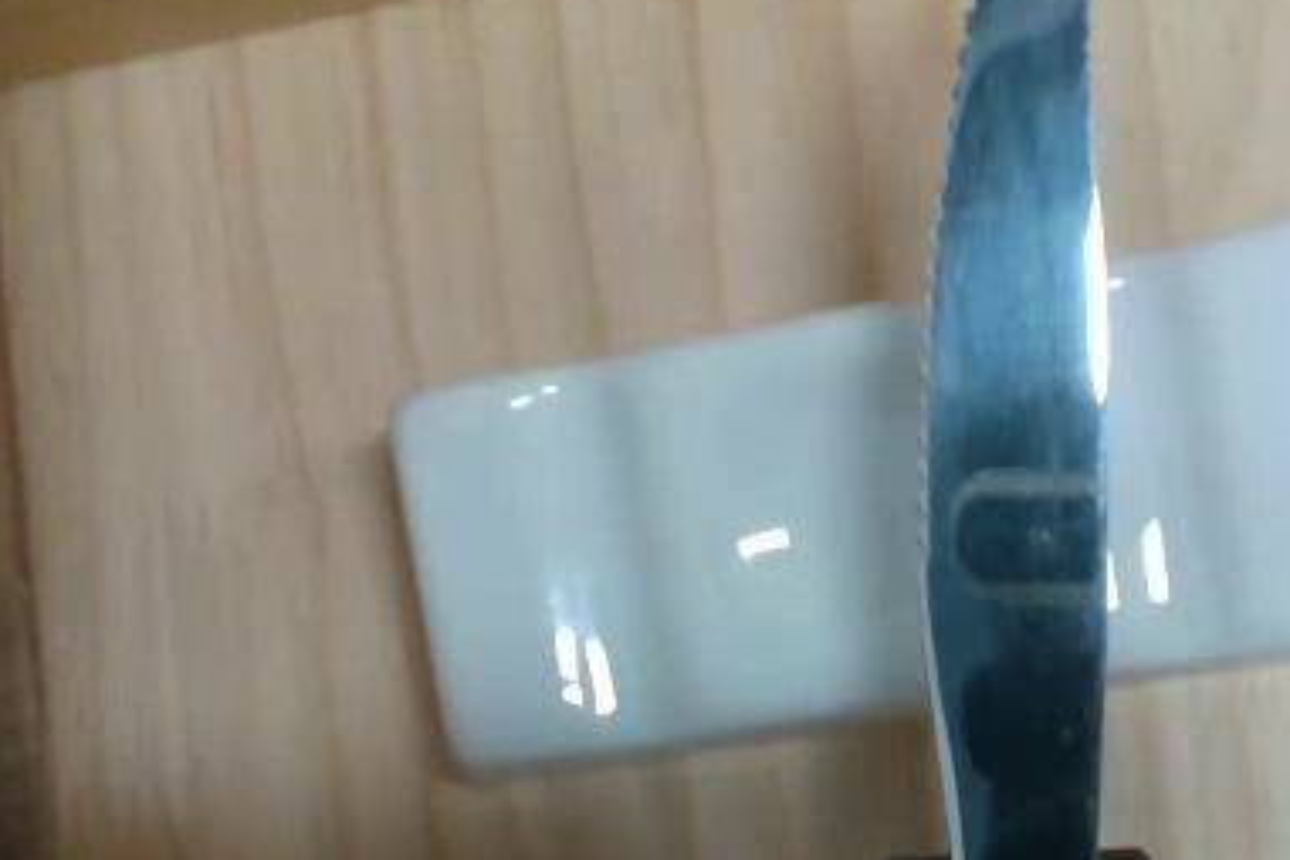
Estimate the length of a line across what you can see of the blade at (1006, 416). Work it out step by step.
True size ≈ 1.5 cm
Opposite edges: (926, 416), (1102, 416)
Size in the image = 1102 − 926 = 176 px
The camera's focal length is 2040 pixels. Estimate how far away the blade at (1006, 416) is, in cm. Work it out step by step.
Depth = focal length × true size / size in the image = 2040 × 1.5 / 176 = 17.4 cm
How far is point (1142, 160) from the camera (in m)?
0.228
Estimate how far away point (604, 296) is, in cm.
23.8
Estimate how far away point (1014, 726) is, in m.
0.180
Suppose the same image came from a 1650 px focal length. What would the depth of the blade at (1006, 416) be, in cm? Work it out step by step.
Depth = focal length × true size / size in the image = 1650 × 1.5 / 176 = 14.1 cm
